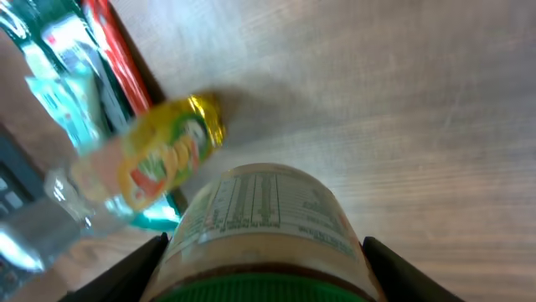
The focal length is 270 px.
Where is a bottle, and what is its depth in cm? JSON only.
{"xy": [101, 189], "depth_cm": 15.6}
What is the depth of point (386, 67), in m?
0.175
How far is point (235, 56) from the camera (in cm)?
21.4
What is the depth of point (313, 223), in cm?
7.3
